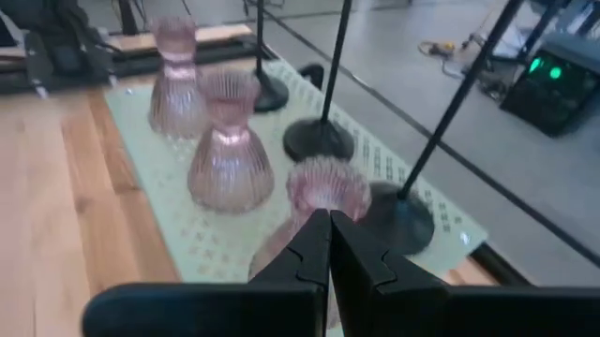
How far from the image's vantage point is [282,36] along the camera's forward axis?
2840 mm

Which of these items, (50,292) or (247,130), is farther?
(50,292)

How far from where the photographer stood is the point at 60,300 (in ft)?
0.958

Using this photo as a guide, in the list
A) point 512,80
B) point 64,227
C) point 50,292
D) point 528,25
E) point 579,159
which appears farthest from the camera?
point 528,25

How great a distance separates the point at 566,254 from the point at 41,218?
202.9 centimetres

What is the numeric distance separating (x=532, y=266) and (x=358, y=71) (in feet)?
5.946

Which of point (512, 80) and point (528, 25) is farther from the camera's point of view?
point (528, 25)

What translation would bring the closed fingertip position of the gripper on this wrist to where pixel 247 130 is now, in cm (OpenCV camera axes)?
(-4.8, -4.7, 10.5)

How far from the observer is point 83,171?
405mm

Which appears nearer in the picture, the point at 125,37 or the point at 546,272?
the point at 125,37

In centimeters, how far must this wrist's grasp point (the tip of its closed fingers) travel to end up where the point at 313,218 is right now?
1.5

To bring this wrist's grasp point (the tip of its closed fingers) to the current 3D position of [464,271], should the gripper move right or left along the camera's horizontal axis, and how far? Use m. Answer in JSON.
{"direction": "right", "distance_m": 0.187}

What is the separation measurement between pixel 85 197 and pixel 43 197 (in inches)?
1.85

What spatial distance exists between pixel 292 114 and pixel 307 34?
9.634 ft

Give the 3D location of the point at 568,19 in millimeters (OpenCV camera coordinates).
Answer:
(2063, -1169, 2345)

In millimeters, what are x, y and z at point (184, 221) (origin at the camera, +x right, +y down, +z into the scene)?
(-83, 36, 218)

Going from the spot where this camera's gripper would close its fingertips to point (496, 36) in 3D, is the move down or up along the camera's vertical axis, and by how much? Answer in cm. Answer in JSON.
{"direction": "up", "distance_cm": 8.6}

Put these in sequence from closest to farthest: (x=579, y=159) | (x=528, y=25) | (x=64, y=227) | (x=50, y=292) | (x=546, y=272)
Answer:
(x=50, y=292)
(x=64, y=227)
(x=546, y=272)
(x=579, y=159)
(x=528, y=25)

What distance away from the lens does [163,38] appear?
0.776 ft

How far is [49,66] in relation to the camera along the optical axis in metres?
0.503

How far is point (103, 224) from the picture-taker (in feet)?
1.166

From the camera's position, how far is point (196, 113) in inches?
10.74

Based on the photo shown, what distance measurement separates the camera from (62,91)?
0.516 m

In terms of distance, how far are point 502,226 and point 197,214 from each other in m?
1.786

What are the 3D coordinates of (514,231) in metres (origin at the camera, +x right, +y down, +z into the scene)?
(1.105, 0.315, 1.570)

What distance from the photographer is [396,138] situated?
1974mm

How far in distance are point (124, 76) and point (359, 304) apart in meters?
0.639
